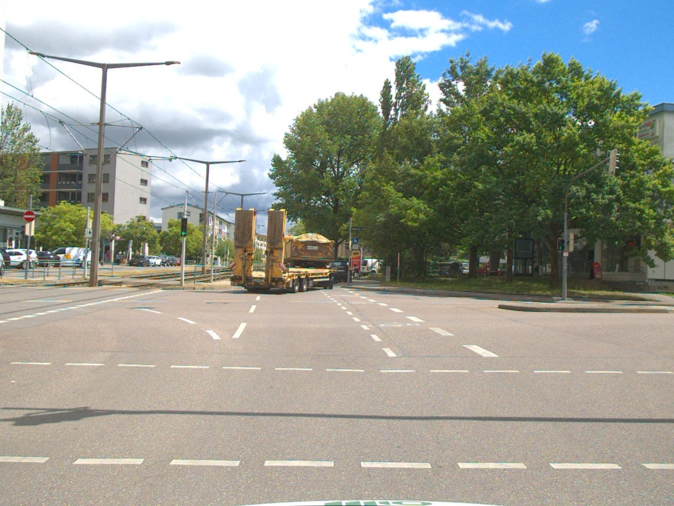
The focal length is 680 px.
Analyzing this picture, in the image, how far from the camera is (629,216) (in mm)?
32697

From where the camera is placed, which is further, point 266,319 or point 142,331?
point 266,319

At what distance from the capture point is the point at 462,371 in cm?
904

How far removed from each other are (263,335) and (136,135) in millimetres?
20777

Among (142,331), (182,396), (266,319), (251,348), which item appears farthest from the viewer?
(266,319)

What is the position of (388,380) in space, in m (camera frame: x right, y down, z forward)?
(0.63, 1.49, 8.34)

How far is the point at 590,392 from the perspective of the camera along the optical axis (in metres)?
7.67

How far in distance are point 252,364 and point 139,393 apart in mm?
2320

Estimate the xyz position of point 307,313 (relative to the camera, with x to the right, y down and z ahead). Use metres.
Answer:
(-0.78, 1.55, 18.33)

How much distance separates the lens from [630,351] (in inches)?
435

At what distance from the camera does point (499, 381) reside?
829cm

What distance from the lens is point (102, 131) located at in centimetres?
3060

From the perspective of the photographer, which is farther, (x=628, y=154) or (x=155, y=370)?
(x=628, y=154)

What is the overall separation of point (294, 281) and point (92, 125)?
11.3 metres

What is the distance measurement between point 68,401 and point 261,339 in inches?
211

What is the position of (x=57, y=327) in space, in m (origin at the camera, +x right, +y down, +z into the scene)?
(-5.61, 1.42, 13.72)

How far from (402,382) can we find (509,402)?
144 cm

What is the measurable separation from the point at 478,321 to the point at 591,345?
4918 millimetres

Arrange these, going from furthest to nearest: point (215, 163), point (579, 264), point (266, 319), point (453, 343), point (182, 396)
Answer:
point (215, 163)
point (579, 264)
point (266, 319)
point (453, 343)
point (182, 396)

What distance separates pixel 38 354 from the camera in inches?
385

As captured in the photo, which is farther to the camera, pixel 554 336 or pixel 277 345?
pixel 554 336

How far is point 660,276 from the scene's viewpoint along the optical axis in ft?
134

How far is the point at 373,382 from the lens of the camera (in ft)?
27.0
